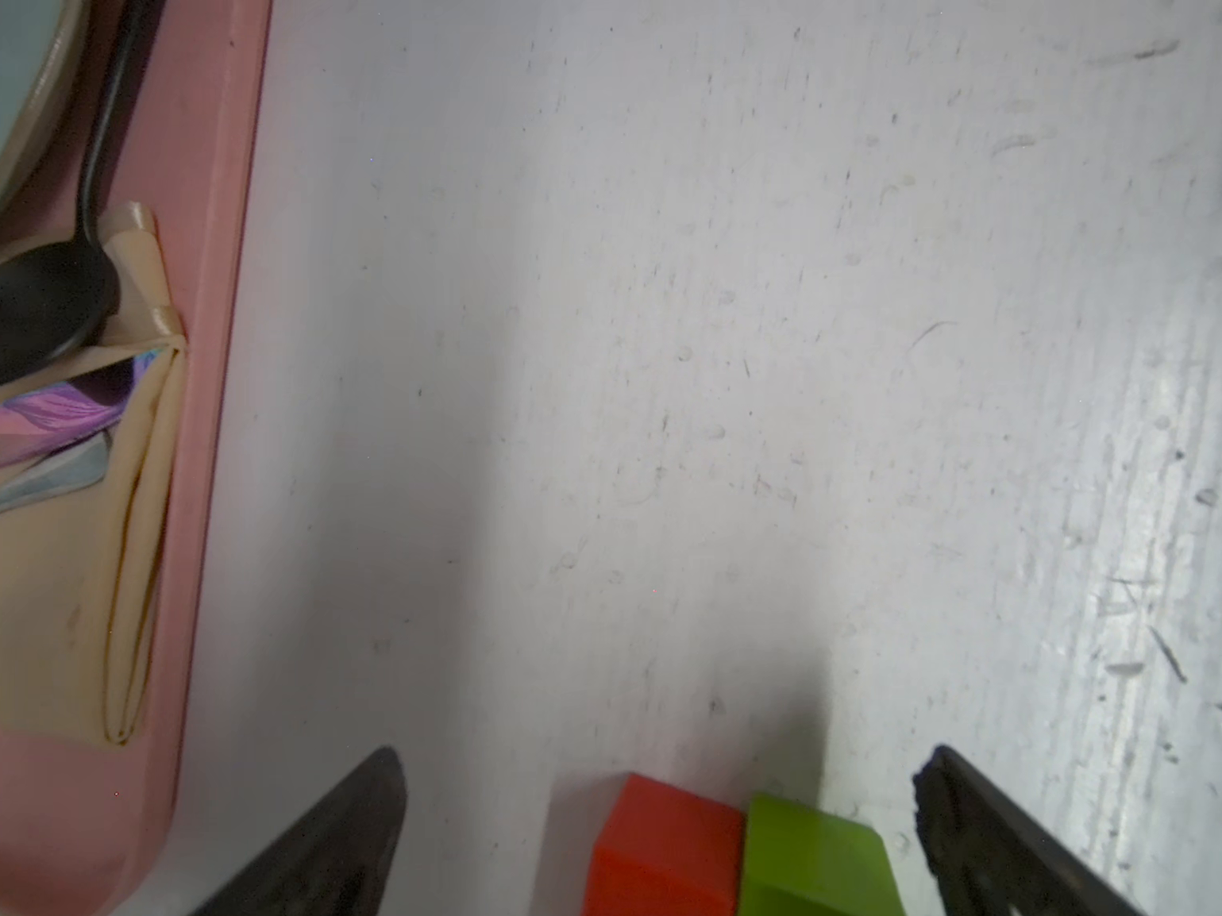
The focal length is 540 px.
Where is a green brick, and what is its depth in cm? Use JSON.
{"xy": [819, 901], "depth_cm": 10.0}
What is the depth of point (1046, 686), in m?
0.116
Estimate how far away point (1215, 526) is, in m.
0.110
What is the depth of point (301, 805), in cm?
15.7
